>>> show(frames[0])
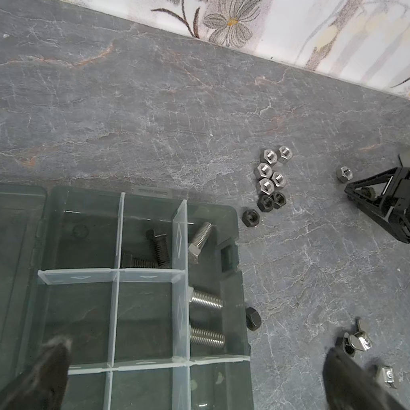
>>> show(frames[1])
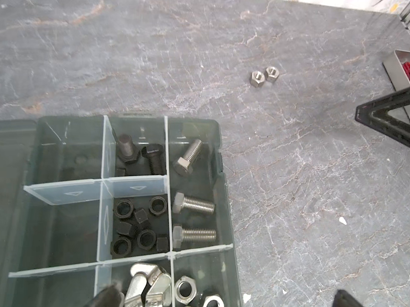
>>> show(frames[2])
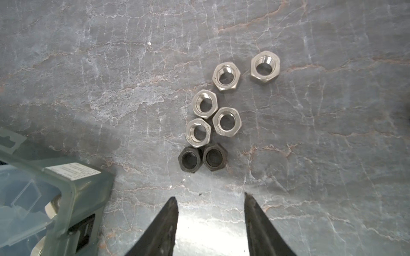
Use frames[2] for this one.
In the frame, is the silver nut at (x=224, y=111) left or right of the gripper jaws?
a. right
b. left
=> a
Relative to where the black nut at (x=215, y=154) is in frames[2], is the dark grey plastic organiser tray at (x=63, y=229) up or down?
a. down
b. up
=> a
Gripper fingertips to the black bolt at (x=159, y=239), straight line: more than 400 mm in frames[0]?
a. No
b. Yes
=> a
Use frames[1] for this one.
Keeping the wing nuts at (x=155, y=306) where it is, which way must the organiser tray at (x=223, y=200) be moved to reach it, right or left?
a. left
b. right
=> a
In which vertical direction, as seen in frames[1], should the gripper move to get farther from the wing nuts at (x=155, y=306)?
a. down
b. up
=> b
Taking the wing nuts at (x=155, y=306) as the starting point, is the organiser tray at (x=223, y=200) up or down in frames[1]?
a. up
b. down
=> a
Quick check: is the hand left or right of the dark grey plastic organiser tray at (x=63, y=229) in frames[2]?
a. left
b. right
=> b
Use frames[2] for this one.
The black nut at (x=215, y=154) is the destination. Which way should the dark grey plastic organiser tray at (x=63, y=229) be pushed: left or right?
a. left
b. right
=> b
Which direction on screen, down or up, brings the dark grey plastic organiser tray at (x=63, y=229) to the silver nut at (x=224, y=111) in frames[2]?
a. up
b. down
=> a
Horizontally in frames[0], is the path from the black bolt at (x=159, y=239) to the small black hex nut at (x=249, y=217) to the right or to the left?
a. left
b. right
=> b
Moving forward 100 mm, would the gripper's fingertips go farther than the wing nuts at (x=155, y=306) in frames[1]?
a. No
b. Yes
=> b
